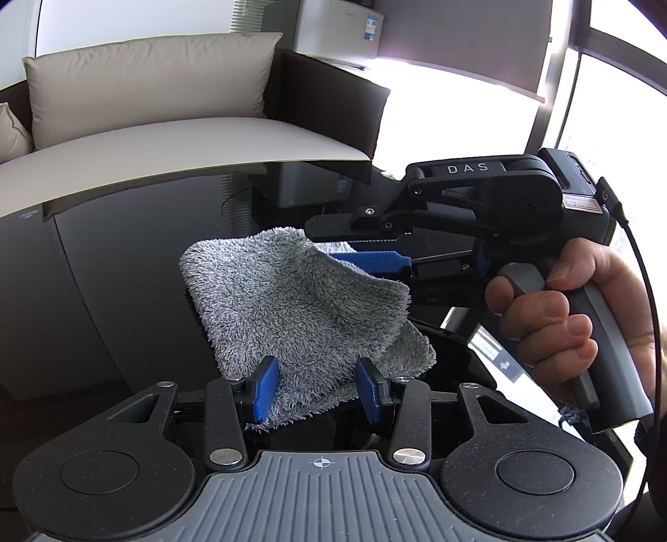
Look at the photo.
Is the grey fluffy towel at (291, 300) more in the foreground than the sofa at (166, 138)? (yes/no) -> yes
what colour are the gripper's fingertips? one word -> Blue
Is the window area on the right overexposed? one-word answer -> Yes
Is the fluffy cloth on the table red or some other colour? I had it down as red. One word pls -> Grey
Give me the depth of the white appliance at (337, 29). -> ~107.0 cm
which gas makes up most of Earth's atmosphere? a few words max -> Nitrogen, about 78%
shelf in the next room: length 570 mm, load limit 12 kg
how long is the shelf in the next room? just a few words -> 570 mm
